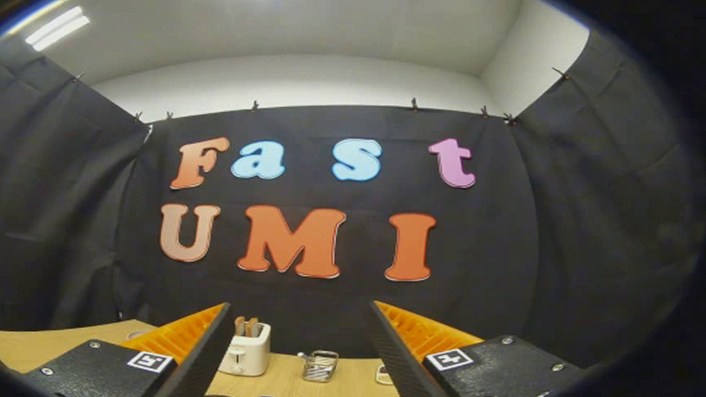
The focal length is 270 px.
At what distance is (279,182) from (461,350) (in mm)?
999

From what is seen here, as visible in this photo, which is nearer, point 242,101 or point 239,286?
point 239,286

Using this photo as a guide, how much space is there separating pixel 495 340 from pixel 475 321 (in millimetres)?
1023

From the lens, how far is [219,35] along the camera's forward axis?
150.3cm

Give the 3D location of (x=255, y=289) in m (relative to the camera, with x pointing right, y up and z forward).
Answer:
(-0.341, -0.377, 0.867)

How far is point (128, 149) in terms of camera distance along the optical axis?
99.1 centimetres

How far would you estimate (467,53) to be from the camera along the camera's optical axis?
6.050ft

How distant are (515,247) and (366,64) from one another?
1773mm

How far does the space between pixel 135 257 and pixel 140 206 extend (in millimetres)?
277

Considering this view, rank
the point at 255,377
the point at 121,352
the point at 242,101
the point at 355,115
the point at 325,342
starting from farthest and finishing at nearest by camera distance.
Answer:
the point at 242,101, the point at 355,115, the point at 325,342, the point at 255,377, the point at 121,352

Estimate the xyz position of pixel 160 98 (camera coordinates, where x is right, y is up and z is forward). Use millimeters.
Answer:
(-1399, 923, 1518)

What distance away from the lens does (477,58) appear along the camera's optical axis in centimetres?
188.2

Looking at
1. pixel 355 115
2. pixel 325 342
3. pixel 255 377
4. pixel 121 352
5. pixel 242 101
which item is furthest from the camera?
pixel 242 101

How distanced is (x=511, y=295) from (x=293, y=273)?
2.953ft

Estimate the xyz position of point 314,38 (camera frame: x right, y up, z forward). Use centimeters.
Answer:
(-21.5, 142.0, 171.6)

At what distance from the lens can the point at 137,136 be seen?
1.06m

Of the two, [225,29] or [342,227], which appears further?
[225,29]

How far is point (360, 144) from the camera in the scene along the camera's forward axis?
1082 mm

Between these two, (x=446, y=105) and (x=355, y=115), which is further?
(x=446, y=105)

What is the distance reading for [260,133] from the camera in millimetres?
1092

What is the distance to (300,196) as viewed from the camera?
0.99 meters

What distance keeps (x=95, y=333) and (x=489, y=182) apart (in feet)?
5.64

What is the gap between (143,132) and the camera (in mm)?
1118
